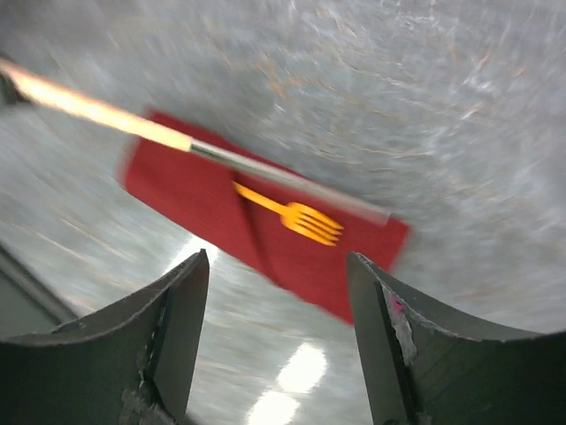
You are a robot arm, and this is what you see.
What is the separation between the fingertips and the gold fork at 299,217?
About 144 mm.
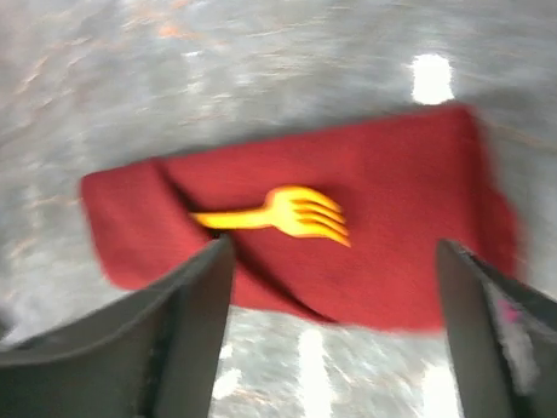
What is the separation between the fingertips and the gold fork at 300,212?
About 59 mm.
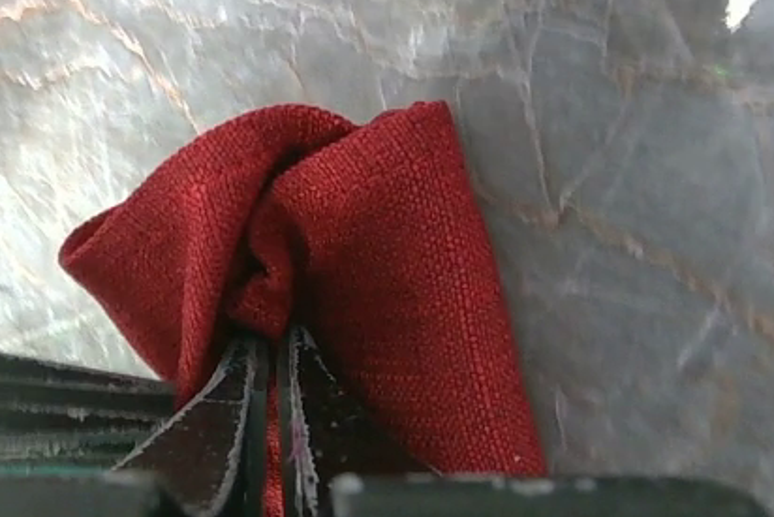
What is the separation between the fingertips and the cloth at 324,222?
About 39 mm.
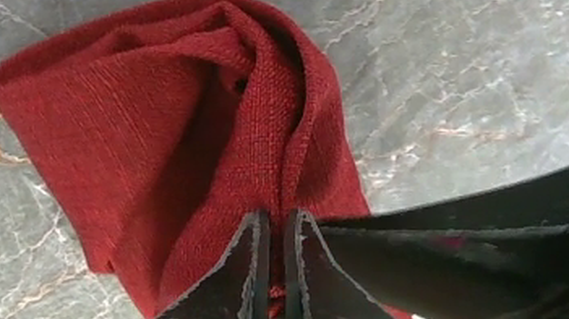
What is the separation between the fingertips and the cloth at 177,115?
About 41 mm.
